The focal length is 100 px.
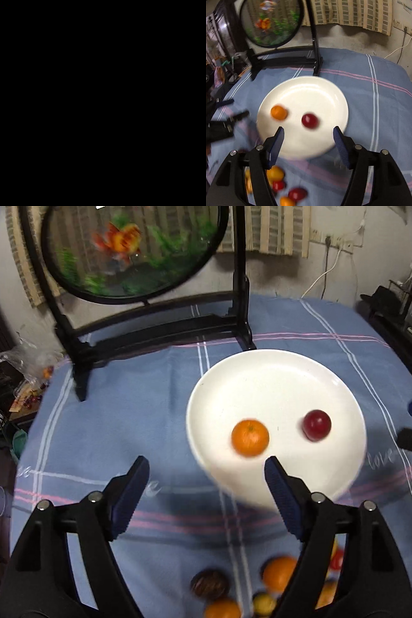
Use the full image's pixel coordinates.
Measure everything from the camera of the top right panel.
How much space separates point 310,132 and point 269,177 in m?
0.16

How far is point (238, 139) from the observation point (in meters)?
0.26

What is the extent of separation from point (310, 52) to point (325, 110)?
357 millimetres

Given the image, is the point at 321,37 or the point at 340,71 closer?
the point at 340,71

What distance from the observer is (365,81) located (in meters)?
0.29

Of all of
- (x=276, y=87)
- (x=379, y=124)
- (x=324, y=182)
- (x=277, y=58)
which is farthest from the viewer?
(x=277, y=58)

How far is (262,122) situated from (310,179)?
20.1 cm

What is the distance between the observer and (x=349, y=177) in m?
0.16

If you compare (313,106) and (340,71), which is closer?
(313,106)

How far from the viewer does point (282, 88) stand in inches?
12.74

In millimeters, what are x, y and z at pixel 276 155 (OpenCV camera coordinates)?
(-30, 48, 76)

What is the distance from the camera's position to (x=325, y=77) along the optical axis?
342 mm

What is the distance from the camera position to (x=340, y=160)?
187 mm

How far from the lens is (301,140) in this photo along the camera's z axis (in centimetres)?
22.8

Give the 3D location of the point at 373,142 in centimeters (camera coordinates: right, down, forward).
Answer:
(15.8, 9.6, 18.7)

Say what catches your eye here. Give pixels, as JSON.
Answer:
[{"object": "wall socket", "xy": [405, 29]}]

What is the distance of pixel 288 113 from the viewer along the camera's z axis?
28.1 centimetres

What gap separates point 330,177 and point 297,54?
0.54m
